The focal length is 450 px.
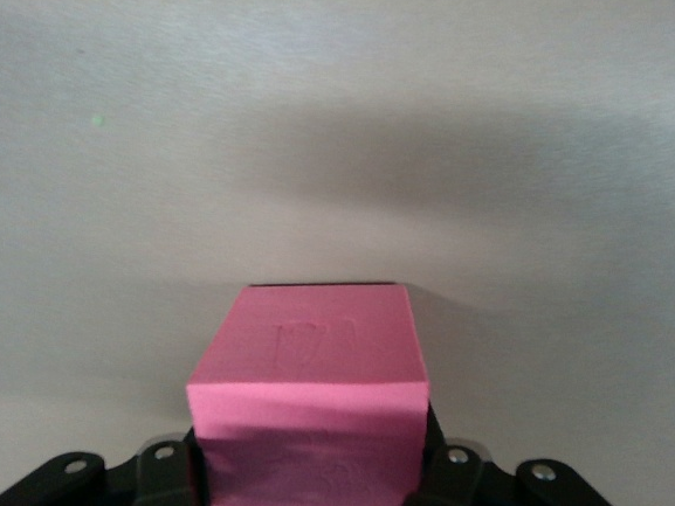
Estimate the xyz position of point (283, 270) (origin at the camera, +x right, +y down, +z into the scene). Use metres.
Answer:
(-0.020, 0.007, 0.169)

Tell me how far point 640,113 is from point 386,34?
0.286ft

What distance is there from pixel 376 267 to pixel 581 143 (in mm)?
82

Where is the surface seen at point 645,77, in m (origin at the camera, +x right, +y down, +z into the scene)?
(0.099, -0.056, 0.141)

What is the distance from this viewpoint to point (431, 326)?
172 mm

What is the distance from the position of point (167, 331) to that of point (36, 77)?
9.9 centimetres

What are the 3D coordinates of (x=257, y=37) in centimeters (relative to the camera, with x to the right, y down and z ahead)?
(-2.5, -6.9, 14.5)

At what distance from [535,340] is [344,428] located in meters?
0.094

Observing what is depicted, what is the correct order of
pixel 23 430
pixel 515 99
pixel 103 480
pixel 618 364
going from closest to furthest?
pixel 103 480 < pixel 515 99 < pixel 618 364 < pixel 23 430

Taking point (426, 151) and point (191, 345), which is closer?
point (426, 151)

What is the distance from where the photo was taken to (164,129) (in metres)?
0.156

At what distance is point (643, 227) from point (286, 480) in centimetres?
14.5

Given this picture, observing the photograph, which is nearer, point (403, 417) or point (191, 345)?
point (403, 417)

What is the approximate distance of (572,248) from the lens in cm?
15.9

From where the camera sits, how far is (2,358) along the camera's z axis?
18.7 centimetres

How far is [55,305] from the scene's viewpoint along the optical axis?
7.03 inches

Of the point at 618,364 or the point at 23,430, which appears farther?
the point at 23,430

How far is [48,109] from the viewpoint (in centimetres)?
15.6

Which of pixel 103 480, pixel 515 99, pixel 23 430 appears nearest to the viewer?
pixel 103 480

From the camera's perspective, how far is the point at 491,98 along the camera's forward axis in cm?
14.6

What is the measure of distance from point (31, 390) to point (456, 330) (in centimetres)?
17.6

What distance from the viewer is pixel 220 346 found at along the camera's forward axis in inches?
5.01

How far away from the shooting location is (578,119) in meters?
0.146
